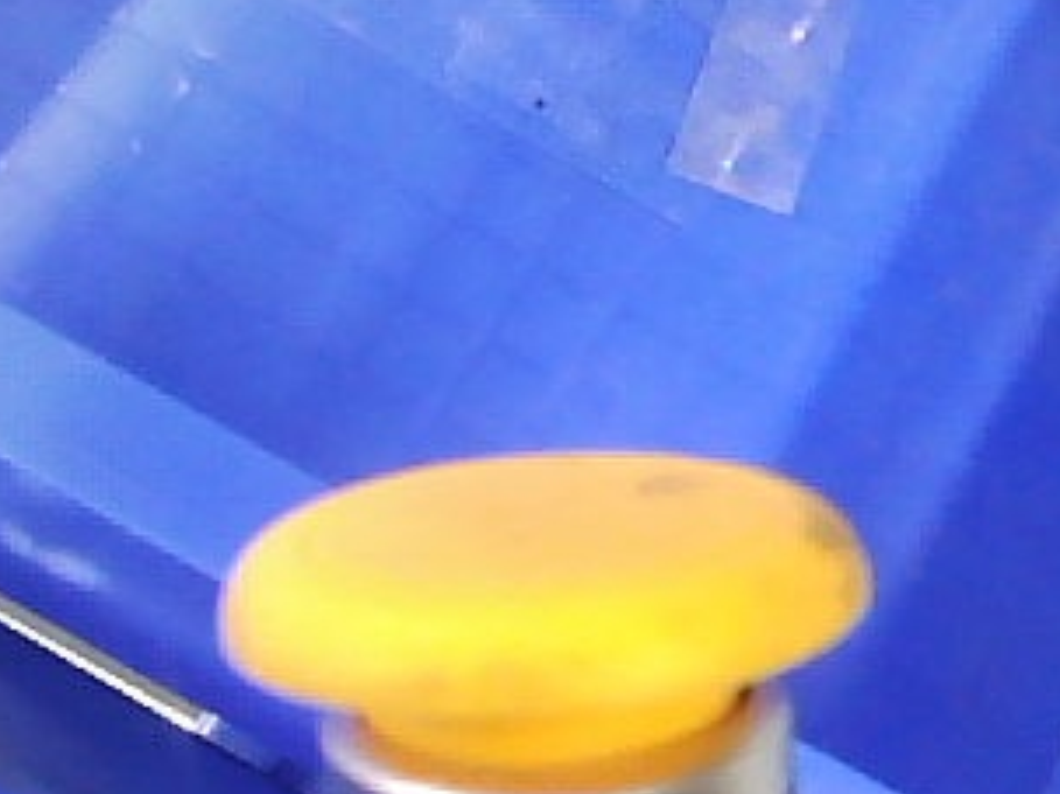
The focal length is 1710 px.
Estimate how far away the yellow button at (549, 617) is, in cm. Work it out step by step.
True span ≈ 3.4 cm
Edges: (222, 617), (858, 617)
Span in pixels = 858 - 222 = 636 px
Distance from the camera = focal length * true span / span in pixels = 1710 * 3.4 / 636 = 9.1 cm
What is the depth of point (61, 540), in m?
0.197
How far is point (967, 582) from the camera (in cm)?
36.2
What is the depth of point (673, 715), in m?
0.091
